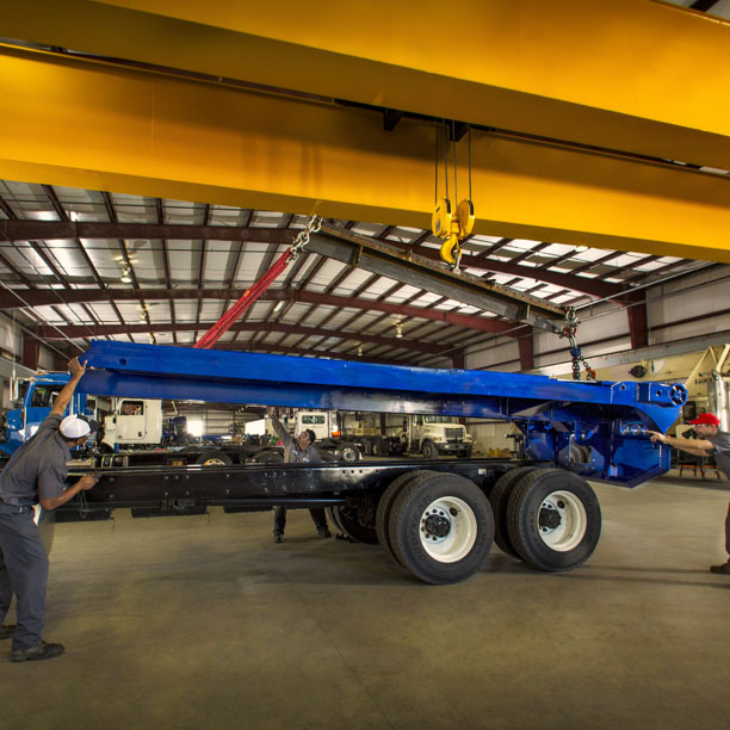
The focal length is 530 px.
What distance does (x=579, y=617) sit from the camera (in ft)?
13.2

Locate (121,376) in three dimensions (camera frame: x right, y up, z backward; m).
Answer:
(-2.16, -0.10, -4.66)

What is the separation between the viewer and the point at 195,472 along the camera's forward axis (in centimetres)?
480

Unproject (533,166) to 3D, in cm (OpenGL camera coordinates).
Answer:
(214, 252, -667)

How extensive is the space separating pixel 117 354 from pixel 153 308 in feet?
66.5

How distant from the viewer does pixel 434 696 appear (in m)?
2.84

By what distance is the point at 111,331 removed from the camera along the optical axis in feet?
82.4

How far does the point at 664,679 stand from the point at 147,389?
4.42 m

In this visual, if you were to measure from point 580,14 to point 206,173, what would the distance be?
12.6 ft

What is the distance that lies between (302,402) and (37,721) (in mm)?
3146

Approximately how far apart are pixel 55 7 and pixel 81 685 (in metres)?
4.37

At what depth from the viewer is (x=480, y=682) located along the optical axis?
298cm

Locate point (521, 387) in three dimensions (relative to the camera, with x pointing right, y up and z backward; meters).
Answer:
(1.65, -0.23, -5.54)

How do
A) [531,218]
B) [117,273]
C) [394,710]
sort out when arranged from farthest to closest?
[117,273] > [531,218] > [394,710]

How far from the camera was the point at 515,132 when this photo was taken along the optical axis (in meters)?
6.66

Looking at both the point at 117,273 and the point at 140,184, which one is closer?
the point at 140,184

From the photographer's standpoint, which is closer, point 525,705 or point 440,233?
point 525,705

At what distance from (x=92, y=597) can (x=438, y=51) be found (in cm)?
541

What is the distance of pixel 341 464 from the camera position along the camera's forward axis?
5.29m

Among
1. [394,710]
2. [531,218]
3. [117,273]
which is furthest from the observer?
[117,273]

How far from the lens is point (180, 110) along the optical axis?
5.52 meters

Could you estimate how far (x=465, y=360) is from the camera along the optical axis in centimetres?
3117

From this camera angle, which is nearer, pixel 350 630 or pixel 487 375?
pixel 350 630
